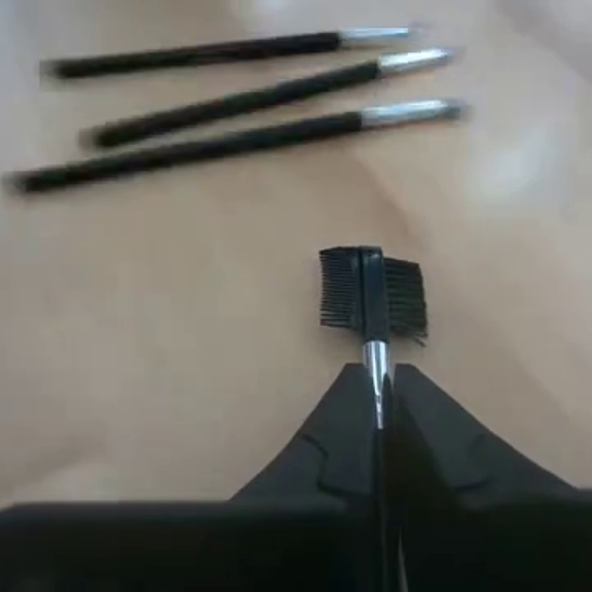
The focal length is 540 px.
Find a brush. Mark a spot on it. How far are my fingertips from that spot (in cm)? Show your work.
Where the fingertips would meet: at (376, 390), depth ≈ 10.9 cm
Brush: at (71, 68), depth ≈ 17.8 cm
Forward = object depth - fingertip depth = 17.8 - 10.9 = 6.9 cm
Right of the fingertips ≈ -9.5 cm
Down from the fingertips ≈ -9.6 cm
Total distance = √(forward² + right² + down²) = √(6.9² + (-9.5)² + (-9.6)²) = 15.2 cm
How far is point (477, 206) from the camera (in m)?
0.158
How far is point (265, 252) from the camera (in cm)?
13.9
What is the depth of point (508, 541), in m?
0.048
